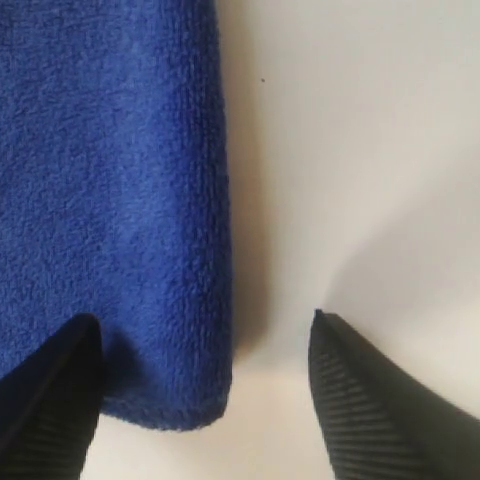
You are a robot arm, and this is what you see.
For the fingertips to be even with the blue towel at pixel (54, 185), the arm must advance 14 millimetres.
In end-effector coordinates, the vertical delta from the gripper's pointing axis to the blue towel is 37 millimetres up.
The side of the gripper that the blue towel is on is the left.
